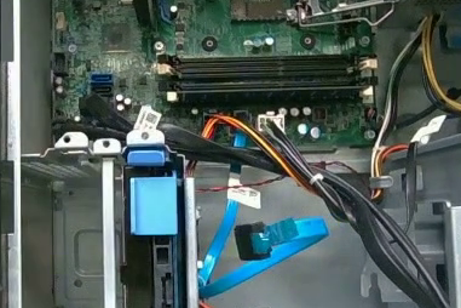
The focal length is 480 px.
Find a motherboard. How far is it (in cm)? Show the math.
Position in the image: (183, 10)
Edges: (55, 18), (363, 18)
Size in the image = 363 - 55 = 308 px
Actual size ~ 22.9 cm
Distance from the camera = focal length * actual size / size in the image = 480 * 22.9 / 308 = 35.7 cm
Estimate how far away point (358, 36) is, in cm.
36.3
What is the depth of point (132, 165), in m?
0.218
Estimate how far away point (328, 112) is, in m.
0.360
